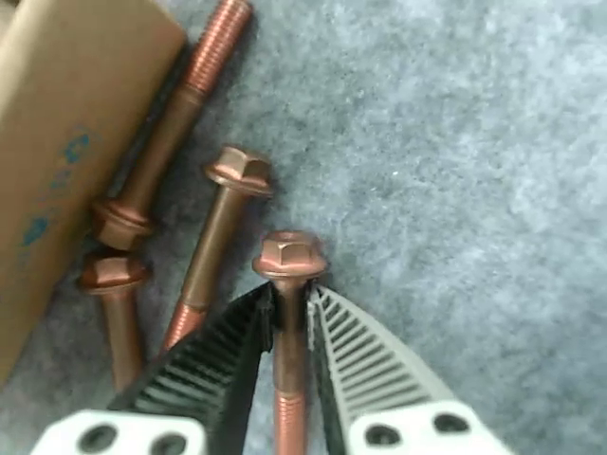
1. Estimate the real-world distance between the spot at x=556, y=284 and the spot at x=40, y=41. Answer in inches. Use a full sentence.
The direct distance between the spot at x=556, y=284 and the spot at x=40, y=41 works out to 5.2 in.
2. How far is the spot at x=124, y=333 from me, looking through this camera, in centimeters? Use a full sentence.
From the lens, the spot at x=124, y=333 is about 12.6 cm away.
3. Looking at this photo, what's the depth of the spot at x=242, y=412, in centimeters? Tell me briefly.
The spot at x=242, y=412 sits 9.6 cm from the camera.
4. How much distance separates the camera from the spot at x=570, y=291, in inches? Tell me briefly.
The spot at x=570, y=291 is at a depth of 4.6 in.
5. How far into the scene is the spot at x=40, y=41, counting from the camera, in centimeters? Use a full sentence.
The z-distance from the camera to the spot at x=40, y=41 is 7.5 cm.
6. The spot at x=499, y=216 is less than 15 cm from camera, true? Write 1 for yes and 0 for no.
1
